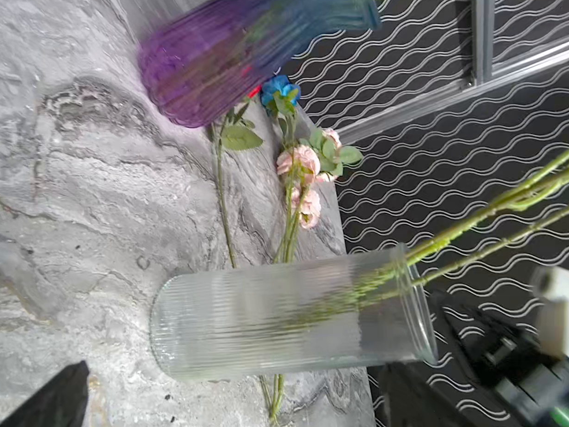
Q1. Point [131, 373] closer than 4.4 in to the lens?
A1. No

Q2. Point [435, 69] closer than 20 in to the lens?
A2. No

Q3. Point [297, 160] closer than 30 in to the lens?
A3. Yes

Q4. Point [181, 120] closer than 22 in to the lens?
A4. Yes

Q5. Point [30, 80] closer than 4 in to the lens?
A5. No

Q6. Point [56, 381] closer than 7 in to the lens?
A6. Yes

